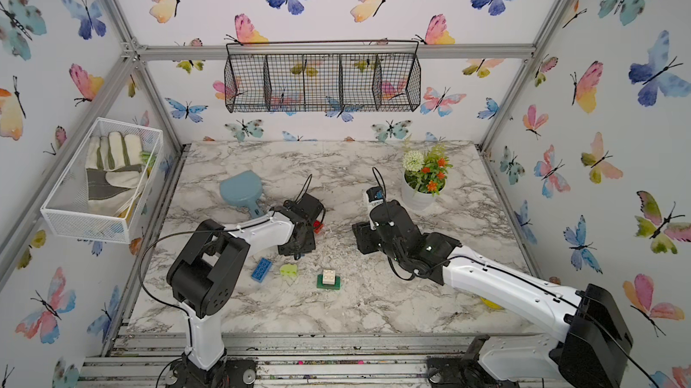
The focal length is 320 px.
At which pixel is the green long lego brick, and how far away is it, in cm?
(336, 286), 88.1 cm
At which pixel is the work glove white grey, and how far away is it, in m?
(114, 162), 0.785 m
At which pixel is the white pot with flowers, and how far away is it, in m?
(424, 177), 0.962 m
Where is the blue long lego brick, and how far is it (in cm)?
(261, 270), 90.7 cm
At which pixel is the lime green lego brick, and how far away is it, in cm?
(287, 269), 90.0 cm
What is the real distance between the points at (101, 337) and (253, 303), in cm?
40.4
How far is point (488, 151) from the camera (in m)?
1.251
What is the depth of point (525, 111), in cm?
103.1
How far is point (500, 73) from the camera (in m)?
1.025
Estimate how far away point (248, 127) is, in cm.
121.6
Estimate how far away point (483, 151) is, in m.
1.253
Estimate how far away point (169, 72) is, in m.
1.023
